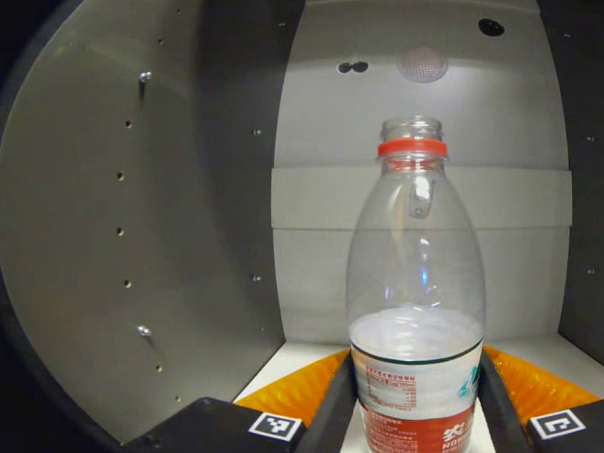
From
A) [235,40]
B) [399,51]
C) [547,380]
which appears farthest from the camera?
[399,51]

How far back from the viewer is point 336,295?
0.31 metres

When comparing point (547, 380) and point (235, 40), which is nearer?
point (547, 380)

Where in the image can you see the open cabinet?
(104,245)

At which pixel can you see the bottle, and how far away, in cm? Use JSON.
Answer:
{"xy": [417, 318], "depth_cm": 9.8}

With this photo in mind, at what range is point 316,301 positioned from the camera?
0.32m

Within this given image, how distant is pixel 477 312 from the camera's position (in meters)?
0.10

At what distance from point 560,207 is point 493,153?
10.3 cm

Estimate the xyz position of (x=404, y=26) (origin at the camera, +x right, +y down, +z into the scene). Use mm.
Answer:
(96, -278, 266)

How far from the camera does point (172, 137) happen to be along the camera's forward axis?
18.5cm

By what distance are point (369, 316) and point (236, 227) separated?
19.0 centimetres

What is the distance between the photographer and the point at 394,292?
103 millimetres

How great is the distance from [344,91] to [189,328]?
0.998 feet

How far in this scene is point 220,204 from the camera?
0.819 feet

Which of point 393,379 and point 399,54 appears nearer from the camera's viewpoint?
point 393,379

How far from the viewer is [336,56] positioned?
0.30 meters

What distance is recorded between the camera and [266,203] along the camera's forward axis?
0.33 meters

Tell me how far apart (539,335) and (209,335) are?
35.7 cm

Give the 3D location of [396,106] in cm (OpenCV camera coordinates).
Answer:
(9.4, -15.0, 28.3)
